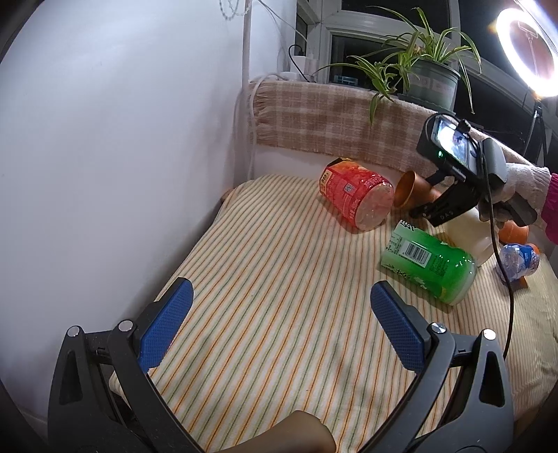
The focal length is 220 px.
Pick the nearer of the spot at column 202, row 288 and the spot at column 161, row 330. Answer in a sentence. Answer: Between the spot at column 202, row 288 and the spot at column 161, row 330, the one that comes first in depth is the spot at column 161, row 330.
Pick the nearer of the spot at column 145, row 208 and the spot at column 307, row 305. Answer in a sentence. Answer: Between the spot at column 145, row 208 and the spot at column 307, row 305, the one that comes first in depth is the spot at column 307, row 305.
Pick the nearer of the spot at column 160, row 225 and the spot at column 323, row 282. Answer in a sentence. Answer: Between the spot at column 160, row 225 and the spot at column 323, row 282, the one that comes first in depth is the spot at column 323, row 282.
Camera distance of the spot at column 299, row 383? Answer in a sentence. Answer: The image puts the spot at column 299, row 383 at a depth of 147 mm.
How far is the spot at column 145, row 208 from the spot at column 323, row 282? Answer in a sentence. Answer: Going straight from the spot at column 145, row 208 to the spot at column 323, row 282 covers 247 mm.
